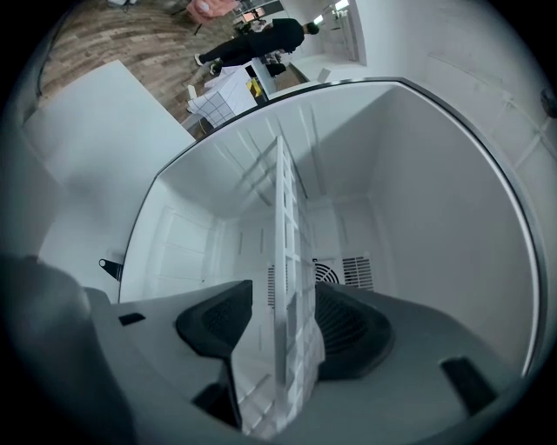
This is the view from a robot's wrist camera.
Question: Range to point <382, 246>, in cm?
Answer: 20 cm

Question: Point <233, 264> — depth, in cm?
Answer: 30 cm

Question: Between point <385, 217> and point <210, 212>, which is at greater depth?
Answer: Point <210, 212>

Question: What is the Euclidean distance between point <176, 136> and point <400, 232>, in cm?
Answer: 58 cm

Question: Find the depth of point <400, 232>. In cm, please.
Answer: 15 cm

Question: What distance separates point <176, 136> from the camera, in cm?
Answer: 30 cm

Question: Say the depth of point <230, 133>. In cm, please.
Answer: 15 cm

